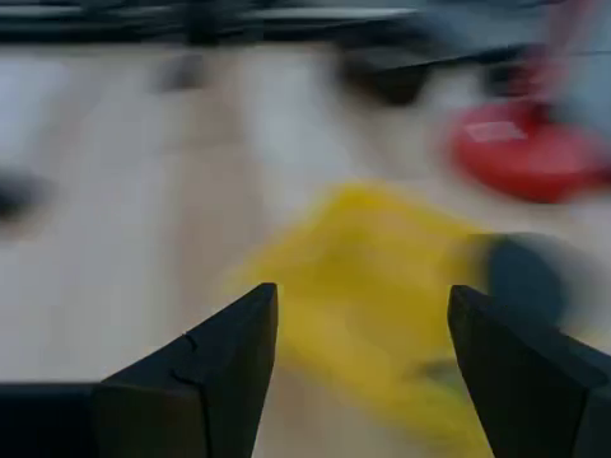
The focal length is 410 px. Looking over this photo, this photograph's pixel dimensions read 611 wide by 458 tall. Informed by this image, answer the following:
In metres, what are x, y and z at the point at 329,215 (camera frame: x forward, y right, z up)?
(0.272, 0.016, 0.009)

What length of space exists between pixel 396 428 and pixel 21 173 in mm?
356

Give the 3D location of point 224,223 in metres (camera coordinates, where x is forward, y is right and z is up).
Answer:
(0.322, -0.062, 0.004)

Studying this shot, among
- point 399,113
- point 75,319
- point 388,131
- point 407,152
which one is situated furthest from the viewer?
point 399,113

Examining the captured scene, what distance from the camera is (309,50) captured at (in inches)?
24.96

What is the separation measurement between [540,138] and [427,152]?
10.8 centimetres

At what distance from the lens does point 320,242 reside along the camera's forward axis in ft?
0.885

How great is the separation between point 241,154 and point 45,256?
0.599 feet

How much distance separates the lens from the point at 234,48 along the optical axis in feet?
2.034

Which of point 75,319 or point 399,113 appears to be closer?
point 75,319

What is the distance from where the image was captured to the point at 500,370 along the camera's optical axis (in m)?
0.078

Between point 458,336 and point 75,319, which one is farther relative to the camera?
point 75,319

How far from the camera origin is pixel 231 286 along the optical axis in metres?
0.273

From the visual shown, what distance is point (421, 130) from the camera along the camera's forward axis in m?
0.454

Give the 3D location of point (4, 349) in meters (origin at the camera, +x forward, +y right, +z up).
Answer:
(0.234, -0.165, -0.066)

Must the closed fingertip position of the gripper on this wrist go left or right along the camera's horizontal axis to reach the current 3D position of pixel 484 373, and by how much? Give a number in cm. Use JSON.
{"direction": "right", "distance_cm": 2.1}

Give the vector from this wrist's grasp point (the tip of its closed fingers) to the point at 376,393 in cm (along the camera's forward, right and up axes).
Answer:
(11.1, 2.2, -6.9)

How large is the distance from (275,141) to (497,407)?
14.48 inches

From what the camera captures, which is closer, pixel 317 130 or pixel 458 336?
pixel 458 336

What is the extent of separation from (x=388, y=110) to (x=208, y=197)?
10.14 inches

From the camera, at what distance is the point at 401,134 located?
0.444m

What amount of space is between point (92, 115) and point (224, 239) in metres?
0.249

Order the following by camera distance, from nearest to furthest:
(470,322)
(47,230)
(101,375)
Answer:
(470,322), (101,375), (47,230)

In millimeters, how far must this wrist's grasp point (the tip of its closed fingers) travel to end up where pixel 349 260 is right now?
171

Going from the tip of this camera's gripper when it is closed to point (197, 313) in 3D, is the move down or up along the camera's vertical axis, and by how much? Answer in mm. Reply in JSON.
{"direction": "down", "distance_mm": 32}

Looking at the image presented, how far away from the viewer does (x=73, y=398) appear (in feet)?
0.119

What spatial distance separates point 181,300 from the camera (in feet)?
0.865
